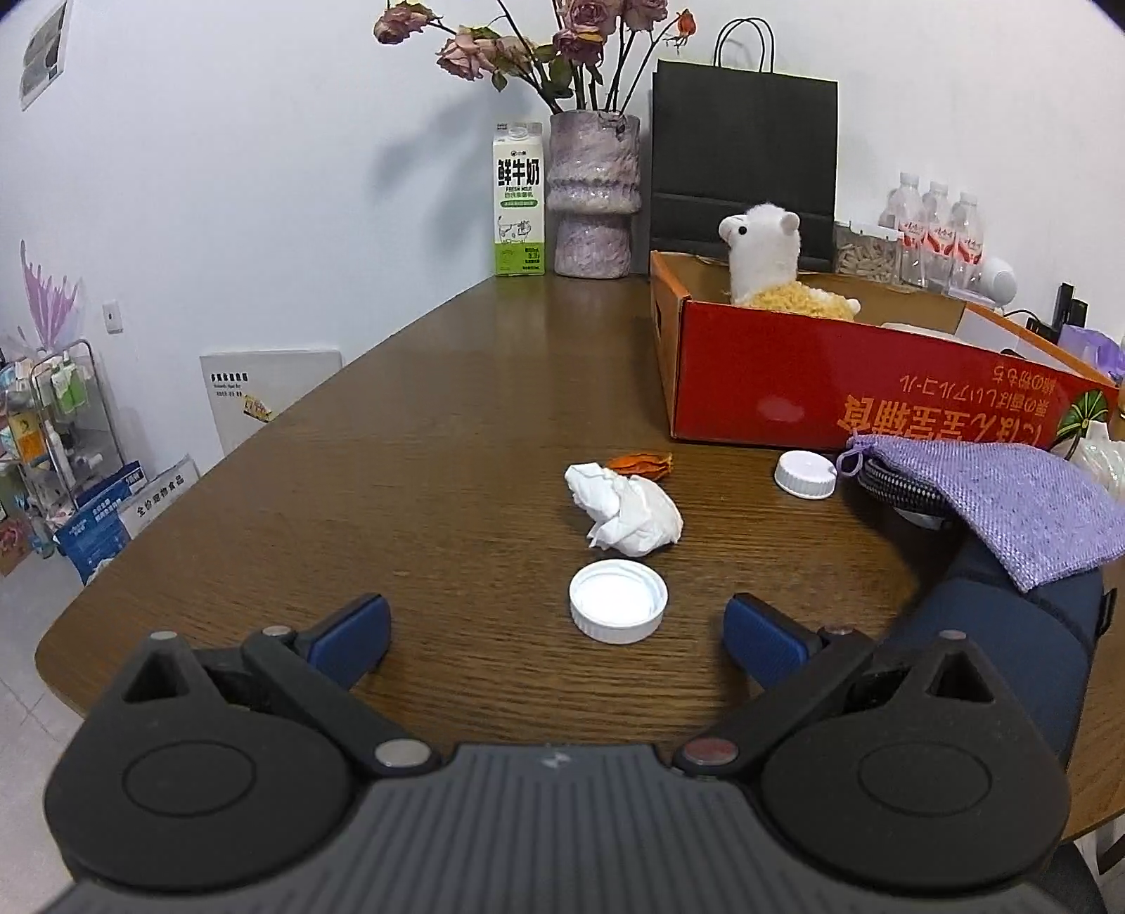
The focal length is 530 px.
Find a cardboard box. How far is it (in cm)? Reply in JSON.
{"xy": [744, 375], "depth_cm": 23.6}
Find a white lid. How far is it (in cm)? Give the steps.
Location: (619, 597)
Endpoints: (570, 601), (666, 601)
Span in the image = 666 - 570 = 96 px
True span ≈ 2.9 cm
Depth = focal length × true span / span in the image = 530 × 2.9 / 96 = 16.0 cm
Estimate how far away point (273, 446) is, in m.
0.27
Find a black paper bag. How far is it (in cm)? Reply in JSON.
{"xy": [740, 140], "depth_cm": 57.0}
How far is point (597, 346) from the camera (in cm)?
41.3
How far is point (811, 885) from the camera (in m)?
0.03
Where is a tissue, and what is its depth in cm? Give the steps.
Location: (634, 515)
Endpoints: (574, 499), (681, 531)
Span in the image = √((681 - 574)² + (531 - 499)²) = 112 px
True span ≈ 4.1 cm
Depth = focal length × true span / span in the image = 530 × 4.1 / 112 = 19.4 cm
